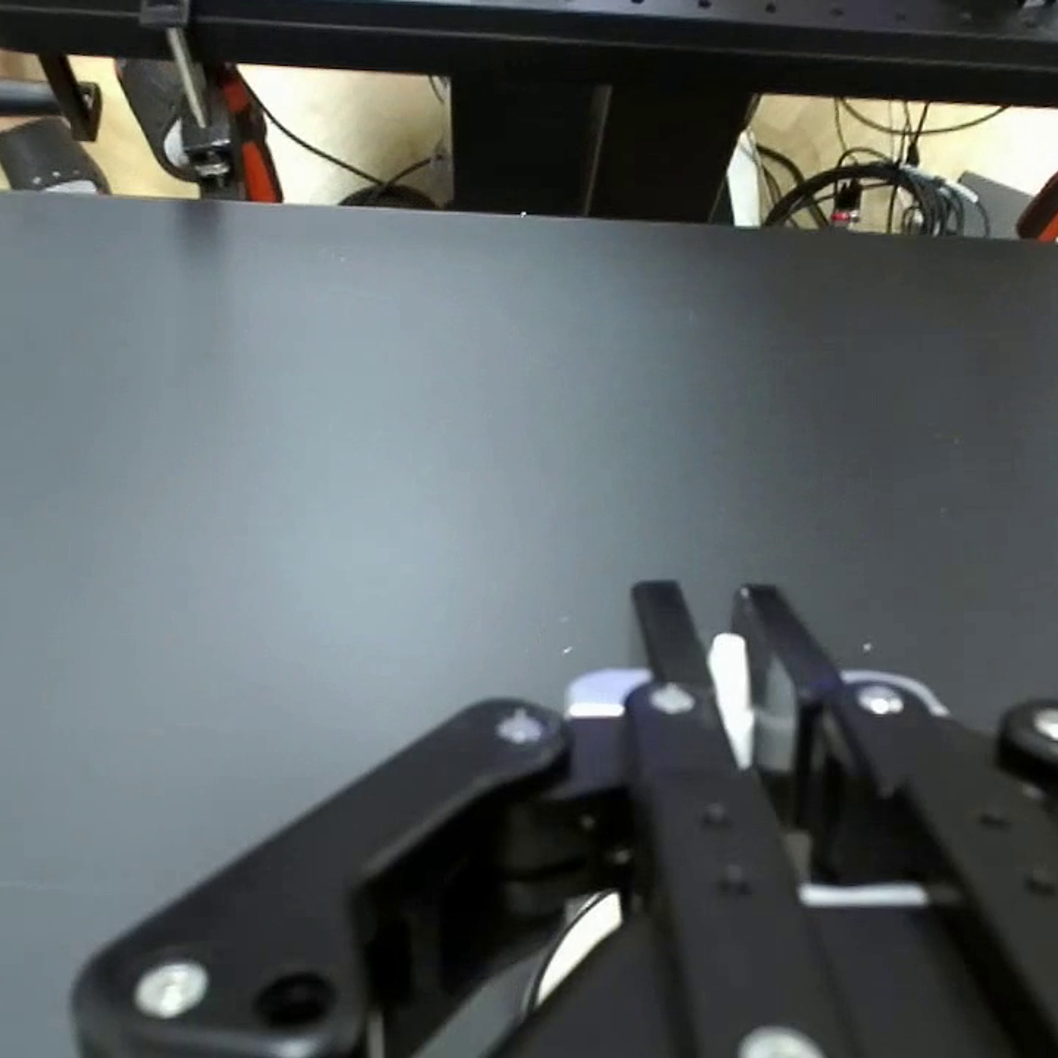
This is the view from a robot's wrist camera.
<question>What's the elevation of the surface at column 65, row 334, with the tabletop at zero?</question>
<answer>0.000 m.</answer>
